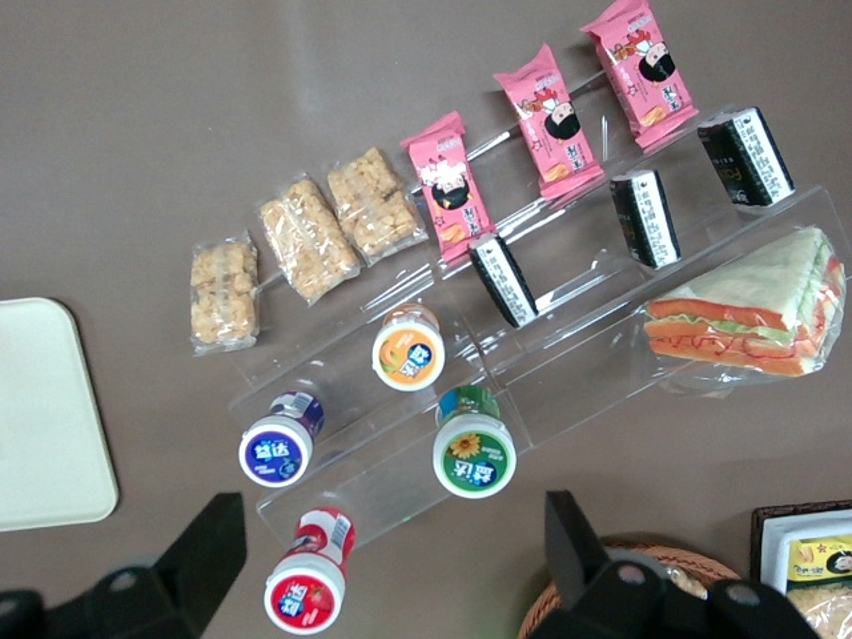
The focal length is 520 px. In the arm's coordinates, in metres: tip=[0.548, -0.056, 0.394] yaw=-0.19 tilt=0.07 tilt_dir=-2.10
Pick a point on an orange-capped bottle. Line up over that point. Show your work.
Orange-capped bottle: pixel (409, 354)
Spot straight below the gripper: (427, 332)
Gap right in the image ≈ -0.014 m
Gap up in the image ≈ -0.016 m
Image right, in the arm's axes = (cos(yaw), sin(yaw)) = (cos(-0.19), sin(-0.19)) = (0.982, -0.189)
Image up, in the arm's axes = (-sin(yaw), cos(yaw)) = (0.189, 0.982)
Move = gap right × image right + gap up × image up = -0.014 × (0.982, -0.189) + (-0.016) × (0.189, 0.982) = (-0.017, -0.013) m
New position = tip + move = (0.548, -0.056) + (-0.017, -0.013) = (0.531, -0.069) m
Distance to move = √((-0.017)² + (-0.013)²) = 0.021 m
Lined up before moving (within 0.02 m)? 0.021 ≥ 0.02, so no
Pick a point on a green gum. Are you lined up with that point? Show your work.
Green gum: pixel (475, 454)
Spot straight below the gripper: (427, 332)
Gap right in the image ≈ 0.033 m
Gap up in the image ≈ -0.069 m
Image right, in the arm's axes = (cos(yaw), sin(yaw)) = (cos(-0.19), sin(-0.19)) = (0.982, -0.189)
Image up, in the arm's axes = (-sin(yaw), cos(yaw)) = (0.189, 0.982)
Move = gap right × image right + gap up × image up = 0.033 × (0.982, -0.189) + (-0.069) × (0.189, 0.982) = (0.019, -0.074) m
New position = tip + move = (0.548, -0.056) + (0.019, -0.074) = (0.567, -0.130) m
Distance to move = √(0.019² + (-0.074)²) = 0.076 m
Lined up (within 0.02 m)? 0.076 ≥ 0.02, so no
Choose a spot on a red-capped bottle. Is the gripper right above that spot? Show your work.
Red-capped bottle: pixel (308, 586)
Spot straight below the gripper: (427, 332)
Gap right in the image ≈ -0.085 m
Gap up in the image ≈ -0.167 m
Image right, in the arm's axes = (cos(yaw), sin(yaw)) = (cos(-0.19), sin(-0.19)) = (0.982, -0.189)
Image up, in the arm's axes = (-sin(yaw), cos(yaw)) = (0.189, 0.982)
Move = gap right × image right + gap up × image up = -0.085 × (0.982, -0.189) + (-0.167) × (0.189, 0.982) = (-0.115, -0.148) m
New position = tip + move = (0.548, -0.056) + (-0.115, -0.148) = (0.433, -0.204) m
Distance to move = √((-0.115)² + (-0.148)²) = 0.187 m
Lined up (within 0.02 m)? 0.187 ≥ 0.02, so no
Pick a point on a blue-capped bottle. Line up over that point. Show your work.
Blue-capped bottle: pixel (277, 449)
Spot straight below the gripper: (427, 332)
Gap right in the image ≈ -0.120 m
Gap up in the image ≈ -0.091 m
Image right, in the arm's axes = (cos(yaw), sin(yaw)) = (cos(-0.19), sin(-0.19)) = (0.982, -0.189)
Image up, in the arm's axes = (-sin(yaw), cos(yaw)) = (0.189, 0.982)
Move = gap right × image right + gap up × image up = -0.120 × (0.982, -0.189) + (-0.091) × (0.189, 0.982) = (-0.135, -0.067) m
New position = tip + move = (0.548, -0.056) + (-0.135, -0.067) = (0.413, -0.123) m
Distance to move = √((-0.135)² + (-0.067)²) = 0.151 m
Lined up before moving (within 0.02 m)? 0.151 ≥ 0.02, so no
